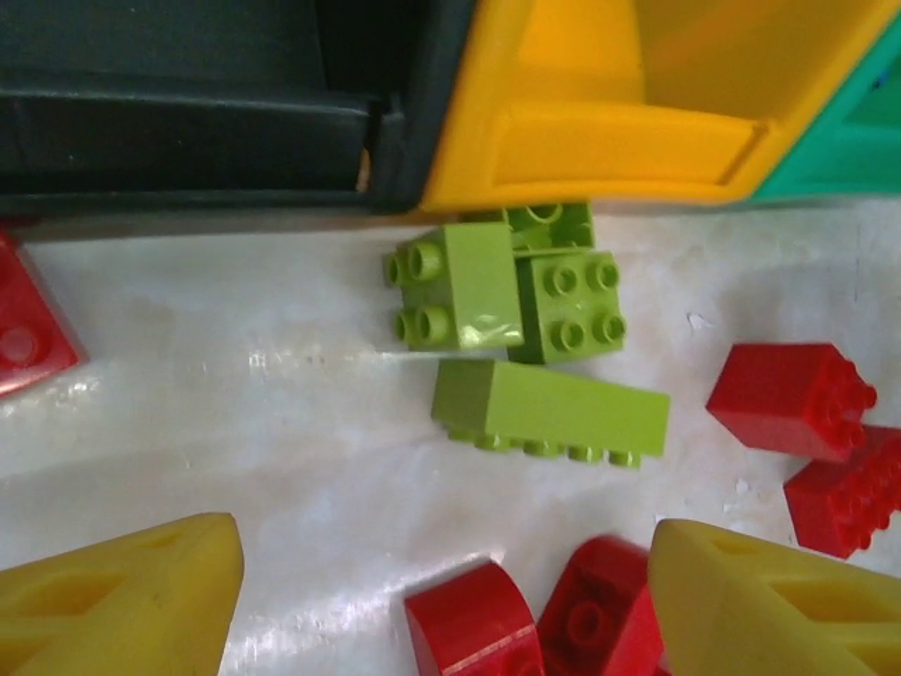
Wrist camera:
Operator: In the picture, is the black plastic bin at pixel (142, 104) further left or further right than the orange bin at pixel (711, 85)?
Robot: left
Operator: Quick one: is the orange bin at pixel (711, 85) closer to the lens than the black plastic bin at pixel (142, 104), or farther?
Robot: farther
